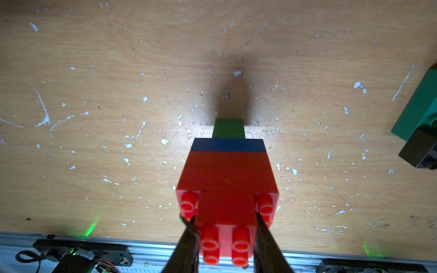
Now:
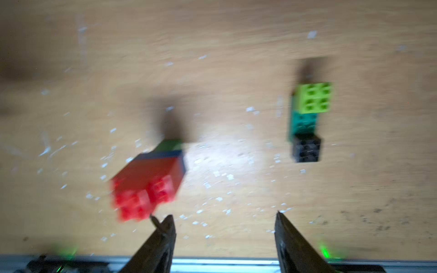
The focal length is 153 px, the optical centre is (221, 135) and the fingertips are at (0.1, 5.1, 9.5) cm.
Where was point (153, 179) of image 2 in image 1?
[255, 197]
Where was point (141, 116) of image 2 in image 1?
[190, 82]
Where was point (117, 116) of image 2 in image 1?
[152, 78]
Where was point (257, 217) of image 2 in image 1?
[310, 215]
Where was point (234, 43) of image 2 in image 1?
out of view
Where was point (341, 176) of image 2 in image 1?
[433, 181]
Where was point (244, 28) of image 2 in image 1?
out of view
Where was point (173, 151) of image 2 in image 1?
[247, 140]
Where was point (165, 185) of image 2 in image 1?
[274, 207]
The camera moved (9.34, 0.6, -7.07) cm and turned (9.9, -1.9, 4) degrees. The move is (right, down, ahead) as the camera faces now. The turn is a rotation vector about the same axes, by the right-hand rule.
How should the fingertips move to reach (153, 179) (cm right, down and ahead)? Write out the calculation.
In image 1: (255, 197)
Lens distortion: small
Corrected for the turn = (255, 197) rotated by (-9.9, 1.9, -4) degrees = (269, 228)
Disparity in x = 269 - 153 = 116 px
Pixels from centre = 269 - 221 = 48 px
Depth = (focal length × move right - pixels from centre × move ahead) / disparity = (153 × 9.34 - 48 × (-7.07)) / 116 = (1429.02 - (-339.36)) / 116 = 1768.38 / 116 = 15.2 cm
Right of the camera ≈ -6.8 cm
Down from the camera ≈ 4.1 cm
From the fingertips = (right, down, depth) - fingertips = (-6.8, 4.1, 15.2) - (0.1, 5.1, 9.5) = (-6.9, -1.0, 5.7) cm
Between the fingers? no
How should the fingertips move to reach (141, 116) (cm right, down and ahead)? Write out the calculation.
In image 1: (190, 82)
Lens distortion: small
Corrected for the turn = (190, 82) rotated by (-9.9, 1.9, -4) degrees = (194, 112)
Disparity in x = 194 - 141 = 53 px
Pixels from centre = 194 - 221 = -27 px
Depth = (focal length × move right - pixels from centre × move ahead) / disparity = (153 × 9.34 - (-27) × (-7.07)) / 53 = (1429.02 - 190.89) / 53 = 1238.13 / 53 = 23.4 cm
Right of the camera ≈ -12.2 cm
Down from the camera ≈ -2.7 cm
From the fingertips = (right, down, depth) - fingertips = (-12.2, -2.7, 23.4) - (0.1, 5.1, 9.5) = (-12.3, -7.8, 13.9) cm
Between the fingers? no
